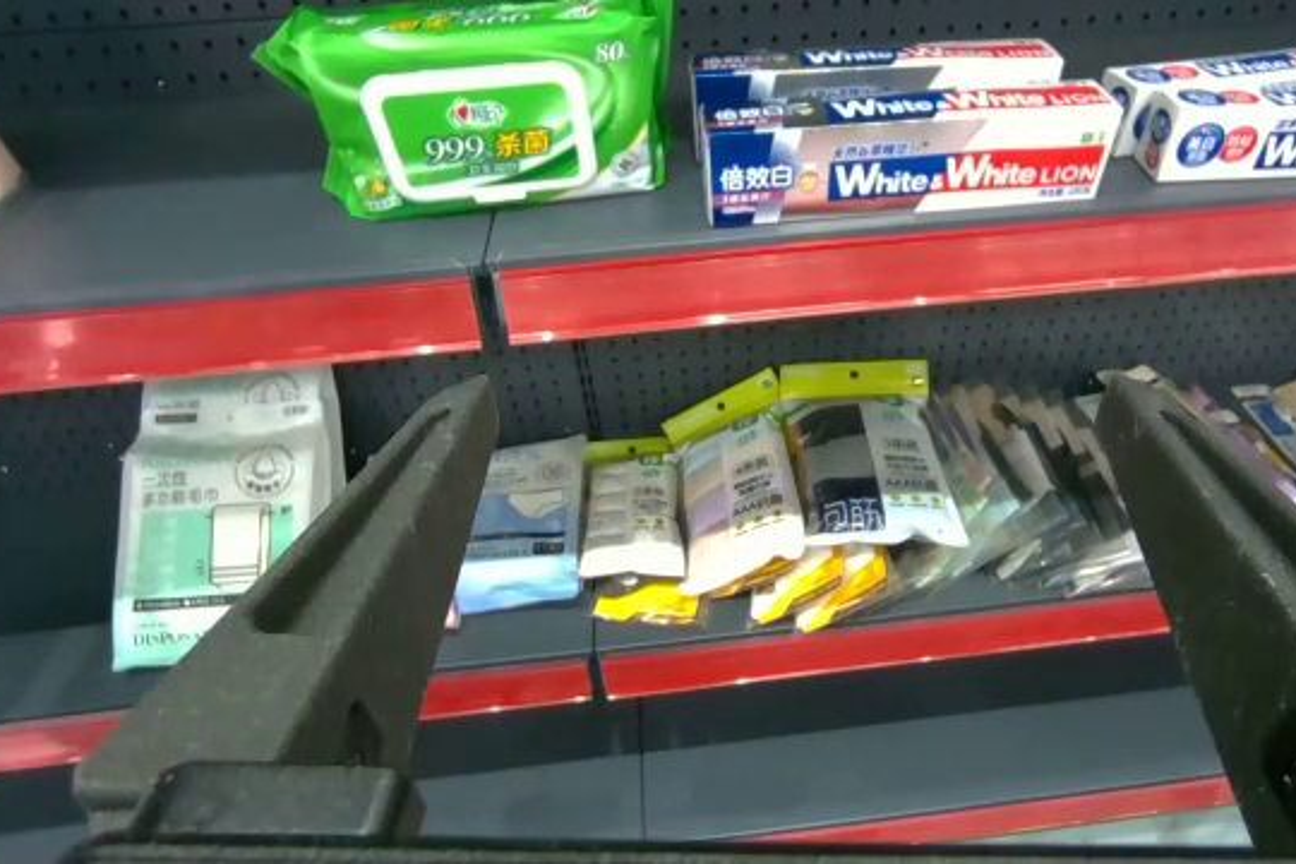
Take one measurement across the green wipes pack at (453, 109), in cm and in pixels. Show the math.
Actual size ≈ 17.8 cm
Edge pixels: (319, 114), (658, 103)
Size in pixels = √((658 − 319)² + (114 − 103)²) = 339 px
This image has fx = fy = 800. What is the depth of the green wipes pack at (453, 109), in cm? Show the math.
Distance = focal length × actual size ÷ size in pixels = 800 × 17.8 ÷ 339 = 42.0 cm
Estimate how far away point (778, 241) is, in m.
0.434
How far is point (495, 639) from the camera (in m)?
0.724
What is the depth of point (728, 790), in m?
0.969
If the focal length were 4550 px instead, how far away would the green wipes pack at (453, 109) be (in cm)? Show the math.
Distance = focal length × actual size ÷ size in pixels = 4550 × 17.8 ÷ 339 = 238.9 cm
